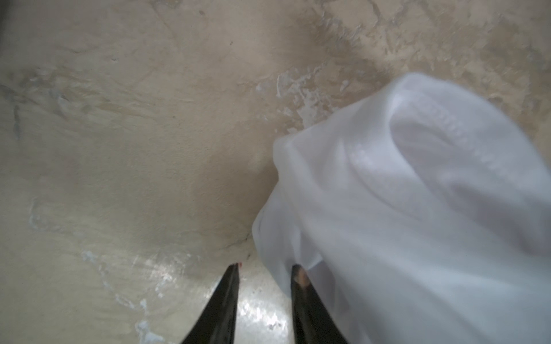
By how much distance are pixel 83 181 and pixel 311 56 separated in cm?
15.6

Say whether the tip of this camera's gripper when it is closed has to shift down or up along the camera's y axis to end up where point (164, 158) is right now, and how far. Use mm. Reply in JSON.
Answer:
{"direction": "up", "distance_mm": 56}

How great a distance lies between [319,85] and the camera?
12.8cm

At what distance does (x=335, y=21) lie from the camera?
131mm

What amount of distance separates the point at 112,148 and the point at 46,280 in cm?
7.7

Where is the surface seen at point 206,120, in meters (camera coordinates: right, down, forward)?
(-0.036, -0.027, 0.120)

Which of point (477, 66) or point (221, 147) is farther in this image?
point (477, 66)

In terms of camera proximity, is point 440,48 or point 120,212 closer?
point 120,212

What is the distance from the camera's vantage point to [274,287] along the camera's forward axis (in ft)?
0.400

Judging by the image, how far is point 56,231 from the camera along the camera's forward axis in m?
0.109

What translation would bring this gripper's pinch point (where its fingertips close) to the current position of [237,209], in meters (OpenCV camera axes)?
(-0.017, -0.026, 0.026)

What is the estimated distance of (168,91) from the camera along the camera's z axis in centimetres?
11.7

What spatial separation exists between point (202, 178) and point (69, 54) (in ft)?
0.330

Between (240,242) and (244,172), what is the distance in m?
0.041

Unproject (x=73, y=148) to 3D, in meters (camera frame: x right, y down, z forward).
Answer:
(-0.110, -0.009, 0.111)

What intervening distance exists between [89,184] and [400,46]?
21.8 cm

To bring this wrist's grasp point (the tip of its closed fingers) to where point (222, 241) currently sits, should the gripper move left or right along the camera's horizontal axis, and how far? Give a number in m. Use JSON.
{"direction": "left", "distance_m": 0.025}

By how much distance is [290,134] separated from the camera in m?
0.125

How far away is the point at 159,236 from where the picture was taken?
0.115 meters

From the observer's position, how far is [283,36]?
12.6cm

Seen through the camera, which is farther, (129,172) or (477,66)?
(477,66)

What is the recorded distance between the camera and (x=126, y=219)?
11.3 centimetres

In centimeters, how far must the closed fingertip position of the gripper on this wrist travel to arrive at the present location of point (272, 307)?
4.3

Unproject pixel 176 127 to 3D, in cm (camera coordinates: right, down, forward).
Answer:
(-5.4, -2.2, 11.7)

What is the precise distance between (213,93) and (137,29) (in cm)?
5.7
